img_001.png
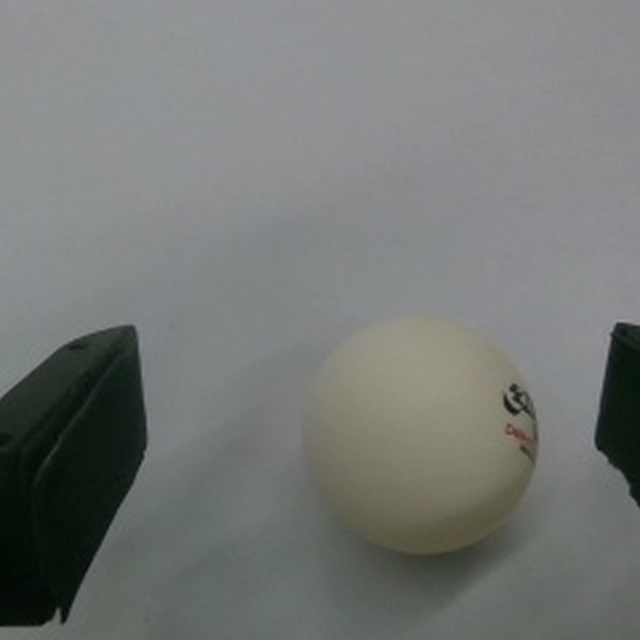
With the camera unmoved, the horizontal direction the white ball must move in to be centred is left.
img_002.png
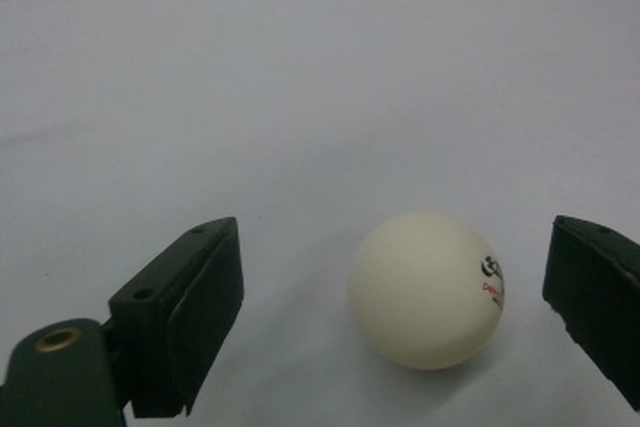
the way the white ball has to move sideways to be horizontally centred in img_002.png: left.
